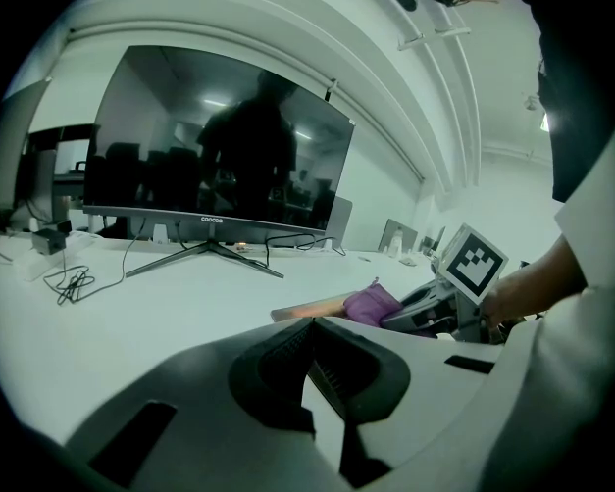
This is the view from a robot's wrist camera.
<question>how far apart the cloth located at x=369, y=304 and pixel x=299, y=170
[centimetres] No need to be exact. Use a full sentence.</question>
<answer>Going straight from the cloth located at x=369, y=304 to pixel x=299, y=170 covers 32cm.</answer>
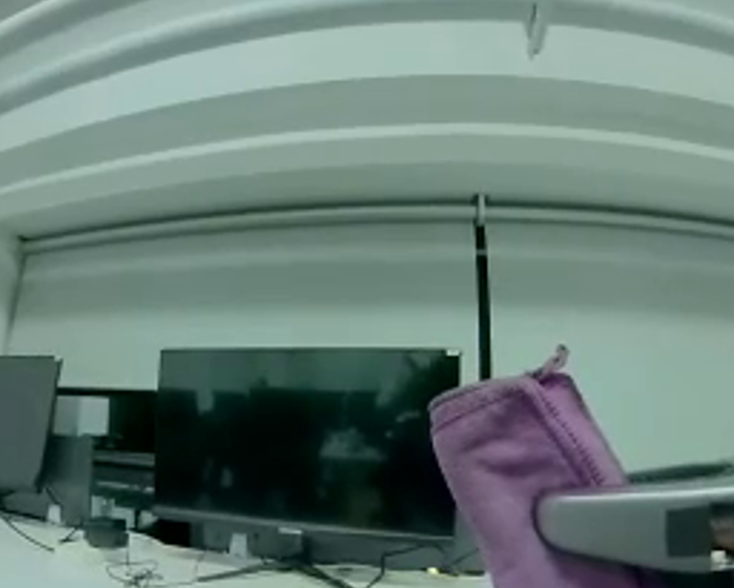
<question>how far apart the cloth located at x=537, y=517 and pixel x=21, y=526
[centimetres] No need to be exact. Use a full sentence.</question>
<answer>Going straight from the cloth located at x=537, y=517 to pixel x=21, y=526 covers 121cm.</answer>
